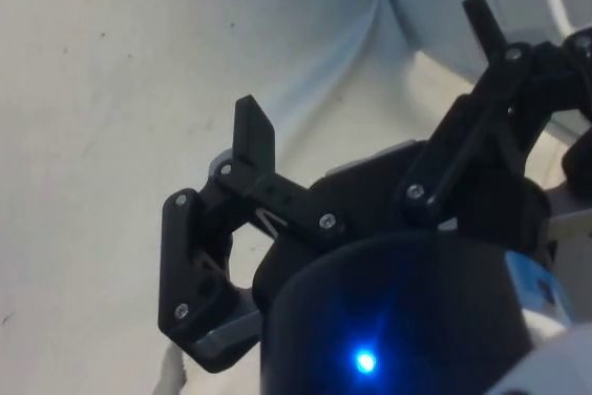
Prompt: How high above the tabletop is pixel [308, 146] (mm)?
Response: 0

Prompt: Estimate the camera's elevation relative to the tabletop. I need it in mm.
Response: 483

